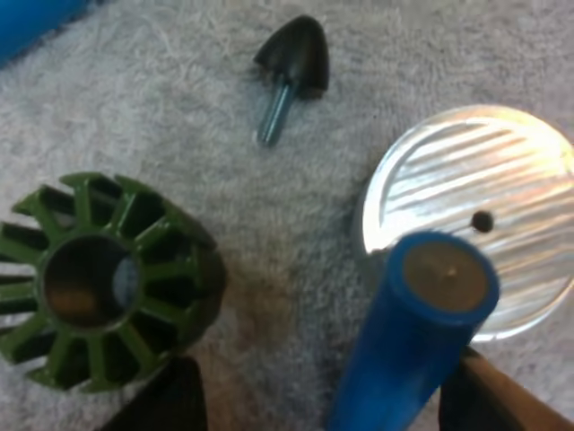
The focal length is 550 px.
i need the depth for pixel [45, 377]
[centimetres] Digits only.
9.8
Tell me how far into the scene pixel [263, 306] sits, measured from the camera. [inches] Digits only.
5.5
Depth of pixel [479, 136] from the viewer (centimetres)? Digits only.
11.7
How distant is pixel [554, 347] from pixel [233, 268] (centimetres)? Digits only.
8.5
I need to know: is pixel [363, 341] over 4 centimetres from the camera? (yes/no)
Yes.
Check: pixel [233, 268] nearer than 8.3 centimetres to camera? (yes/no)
No.
